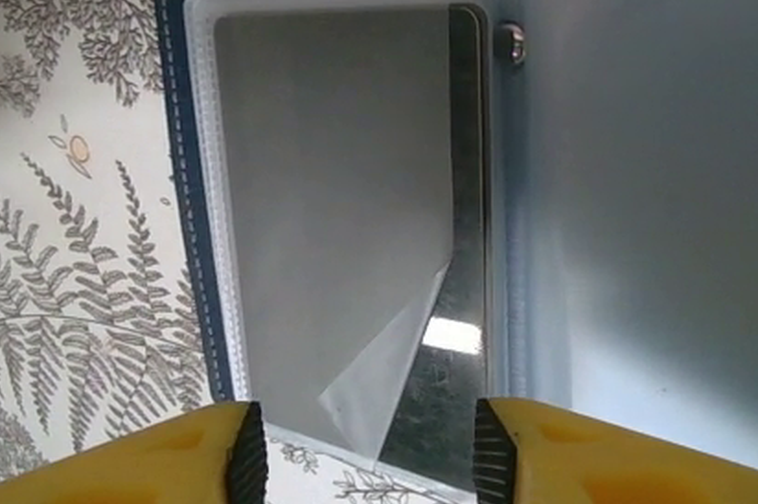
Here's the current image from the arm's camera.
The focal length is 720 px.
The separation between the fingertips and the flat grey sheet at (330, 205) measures 5 centimeters.
